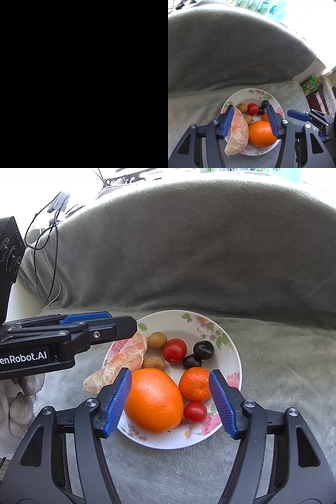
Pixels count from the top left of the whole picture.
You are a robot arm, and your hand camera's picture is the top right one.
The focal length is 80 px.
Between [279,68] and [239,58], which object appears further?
[279,68]

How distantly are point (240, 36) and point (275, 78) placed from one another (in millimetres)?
227

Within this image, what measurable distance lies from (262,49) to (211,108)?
188 mm

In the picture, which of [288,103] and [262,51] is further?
[288,103]

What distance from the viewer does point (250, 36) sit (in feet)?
0.423

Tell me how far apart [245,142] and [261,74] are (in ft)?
0.639

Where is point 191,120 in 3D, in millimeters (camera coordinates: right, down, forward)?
(-146, 87, 135)

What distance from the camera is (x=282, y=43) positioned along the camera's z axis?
0.540 feet

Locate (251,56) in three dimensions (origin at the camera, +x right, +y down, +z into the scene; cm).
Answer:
(0.0, -6.3, 17.5)

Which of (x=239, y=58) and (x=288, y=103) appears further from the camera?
(x=288, y=103)

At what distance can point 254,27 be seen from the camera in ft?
0.374

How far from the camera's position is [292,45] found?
7.03 inches

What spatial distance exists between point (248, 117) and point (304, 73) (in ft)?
2.035

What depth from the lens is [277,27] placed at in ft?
0.426

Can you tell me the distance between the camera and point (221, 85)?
0.223 m

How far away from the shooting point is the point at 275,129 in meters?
0.071

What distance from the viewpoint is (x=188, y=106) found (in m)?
0.148

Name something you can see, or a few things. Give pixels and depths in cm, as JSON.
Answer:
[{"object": "peeled pomelo segment", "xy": [238, 131], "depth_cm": 13.4}, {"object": "floral plate", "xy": [251, 93], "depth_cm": 21.6}, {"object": "grey-covered sofa backrest", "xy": [226, 45], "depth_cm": 12.7}]
